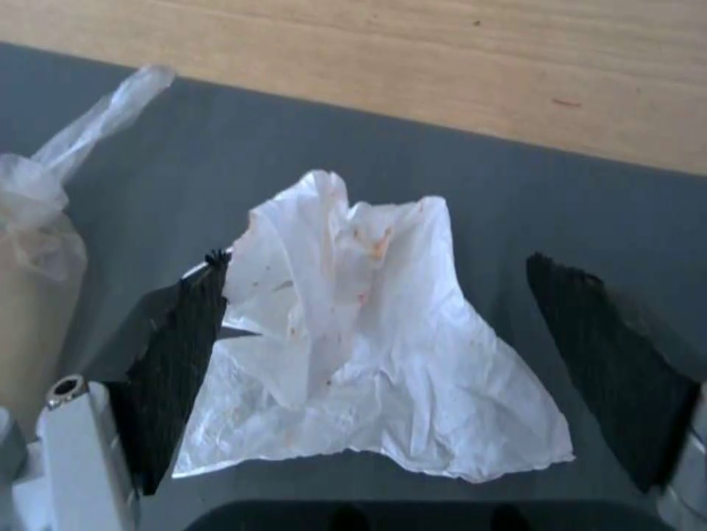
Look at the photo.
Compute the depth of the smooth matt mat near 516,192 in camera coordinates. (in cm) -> Approximately 14.6 centimeters.
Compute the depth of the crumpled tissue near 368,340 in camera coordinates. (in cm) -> Approximately 10.7 centimeters.
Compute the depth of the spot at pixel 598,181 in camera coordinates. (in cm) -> Approximately 14.8 centimeters.
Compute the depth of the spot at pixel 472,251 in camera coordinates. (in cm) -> Approximately 13.6 centimeters.
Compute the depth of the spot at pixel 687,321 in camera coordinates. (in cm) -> Approximately 12.7 centimeters.
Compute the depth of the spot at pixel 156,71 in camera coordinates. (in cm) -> Approximately 14.8 centimeters.
